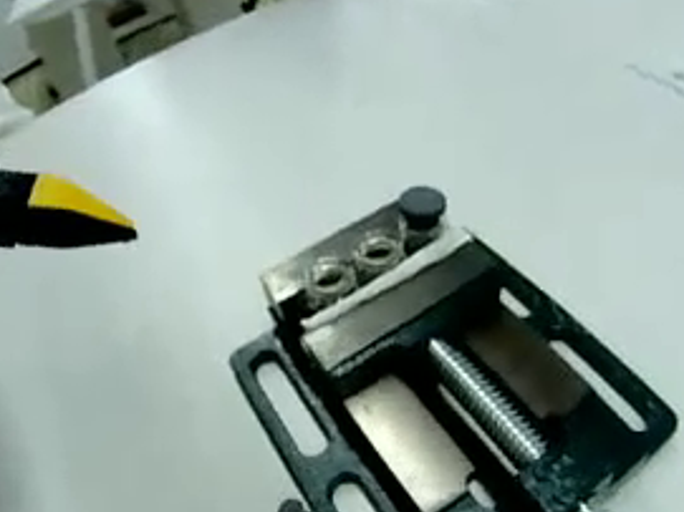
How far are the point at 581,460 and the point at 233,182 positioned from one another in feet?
0.942

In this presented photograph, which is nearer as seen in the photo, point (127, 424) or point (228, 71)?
point (127, 424)

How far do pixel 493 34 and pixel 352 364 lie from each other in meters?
0.403

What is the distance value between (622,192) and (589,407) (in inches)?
6.37

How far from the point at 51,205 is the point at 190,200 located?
0.538 feet

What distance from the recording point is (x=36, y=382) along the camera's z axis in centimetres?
26.3

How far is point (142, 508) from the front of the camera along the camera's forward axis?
0.655 feet

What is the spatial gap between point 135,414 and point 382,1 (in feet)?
1.773

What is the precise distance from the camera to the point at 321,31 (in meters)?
0.546

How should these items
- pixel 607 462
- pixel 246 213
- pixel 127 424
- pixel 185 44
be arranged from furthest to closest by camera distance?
pixel 185 44
pixel 246 213
pixel 127 424
pixel 607 462

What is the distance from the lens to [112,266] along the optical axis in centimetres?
32.3

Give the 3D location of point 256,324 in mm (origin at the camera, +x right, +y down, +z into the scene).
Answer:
(-43, 34, 266)

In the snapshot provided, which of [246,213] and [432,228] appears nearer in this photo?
[432,228]

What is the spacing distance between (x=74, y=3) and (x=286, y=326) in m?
2.013

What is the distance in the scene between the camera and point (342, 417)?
0.651 feet

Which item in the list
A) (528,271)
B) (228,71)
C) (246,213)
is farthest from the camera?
(228,71)

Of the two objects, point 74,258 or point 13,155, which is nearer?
point 74,258

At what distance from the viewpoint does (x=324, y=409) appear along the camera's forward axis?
214mm

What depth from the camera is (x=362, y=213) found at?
1.022ft

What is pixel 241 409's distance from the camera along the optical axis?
229mm

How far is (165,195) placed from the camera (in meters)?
0.370

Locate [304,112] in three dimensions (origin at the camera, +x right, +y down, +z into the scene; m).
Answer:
(-0.029, -0.115, 0.416)

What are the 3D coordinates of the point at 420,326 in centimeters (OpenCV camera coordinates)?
(2.9, 2.6, 19.3)
